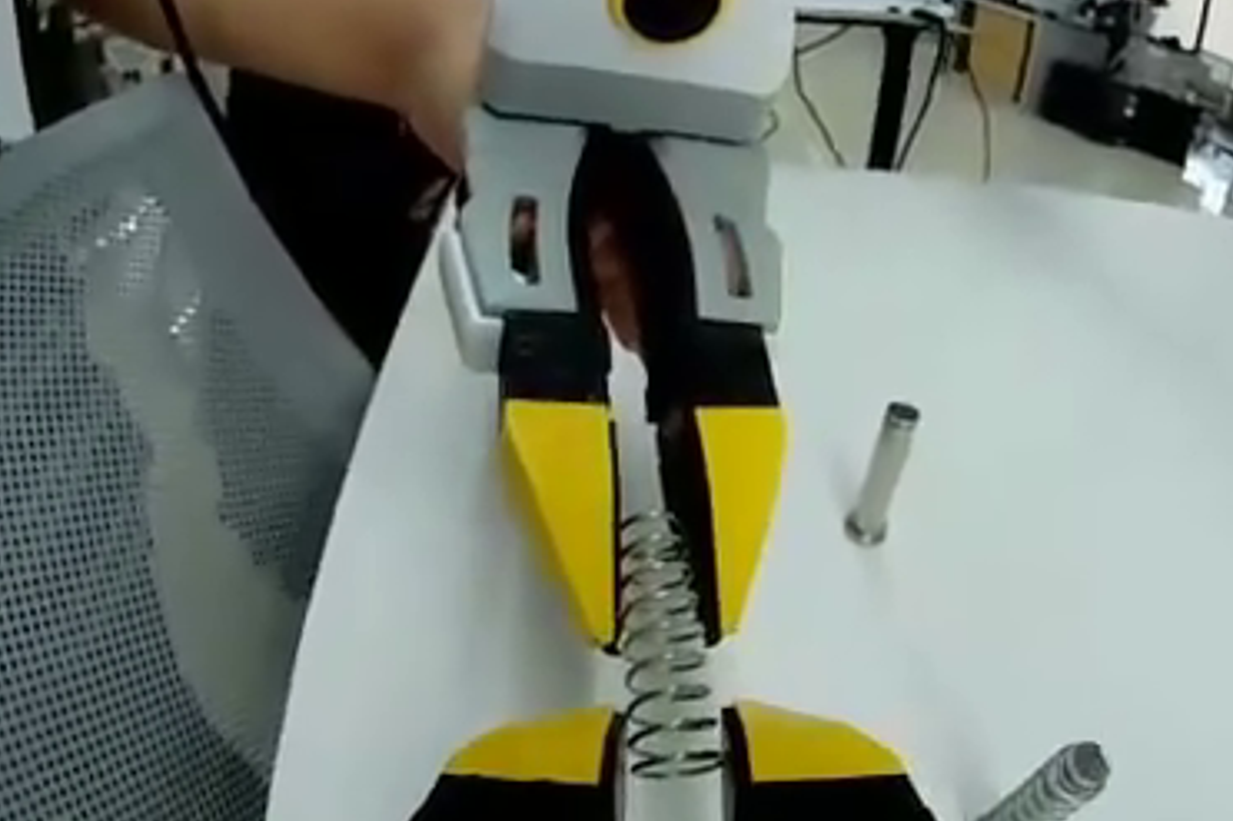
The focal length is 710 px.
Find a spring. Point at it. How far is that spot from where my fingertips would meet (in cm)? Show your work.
Where the fingertips would meet: pixel (671, 728), depth ≈ 12.5 cm
Spring: pixel (669, 722), depth ≈ 12.2 cm
Forward = object depth − fingertip depth = 12.2 − 12.5 = -0.3 cm
Right of the fingertips ≈ -0.1 cm
Down from the fingertips ≈ -0.3 cm
Straight-line distance = √(forward² + right² + down²) = √((-0.3)² + (-0.1)² + (-0.3)²) = 0.4 cm
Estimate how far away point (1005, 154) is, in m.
3.407
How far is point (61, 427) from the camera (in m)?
0.163
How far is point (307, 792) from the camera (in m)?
0.165
